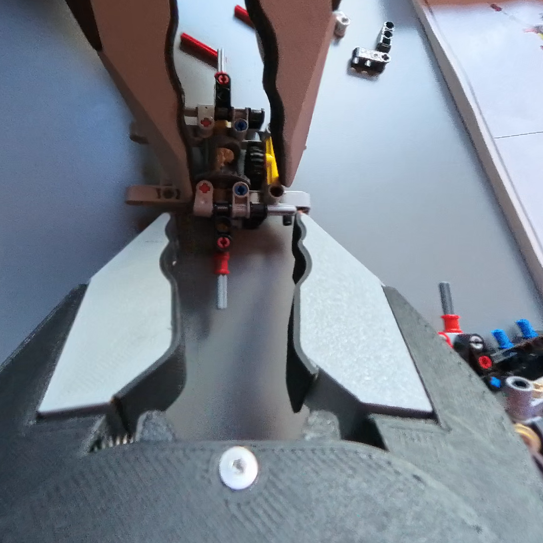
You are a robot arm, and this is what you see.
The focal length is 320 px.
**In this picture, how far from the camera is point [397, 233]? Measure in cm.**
18.2 centimetres.

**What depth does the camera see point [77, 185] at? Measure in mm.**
150 millimetres.

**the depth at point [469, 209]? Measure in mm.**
196 millimetres.

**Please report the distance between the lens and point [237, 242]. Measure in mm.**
162 millimetres.

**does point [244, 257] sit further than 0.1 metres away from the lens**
Yes.

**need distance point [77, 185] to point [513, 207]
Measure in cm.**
23.7 centimetres.

